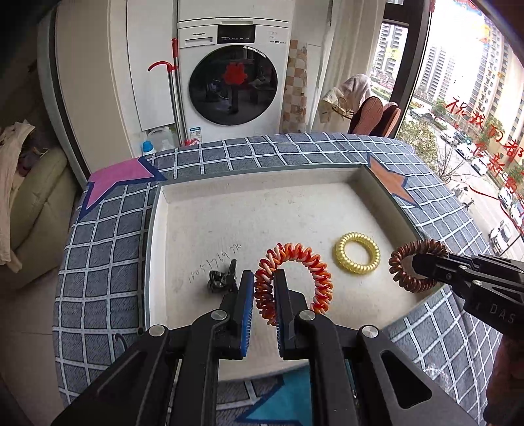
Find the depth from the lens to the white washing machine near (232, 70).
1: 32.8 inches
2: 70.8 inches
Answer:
1: 32.8 inches
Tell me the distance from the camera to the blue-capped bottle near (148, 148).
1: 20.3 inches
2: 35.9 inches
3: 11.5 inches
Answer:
2: 35.9 inches
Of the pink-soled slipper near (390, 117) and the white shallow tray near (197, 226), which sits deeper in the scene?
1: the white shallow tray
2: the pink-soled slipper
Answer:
2: the pink-soled slipper
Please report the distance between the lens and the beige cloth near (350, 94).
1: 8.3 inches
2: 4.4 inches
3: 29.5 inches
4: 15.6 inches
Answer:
3: 29.5 inches
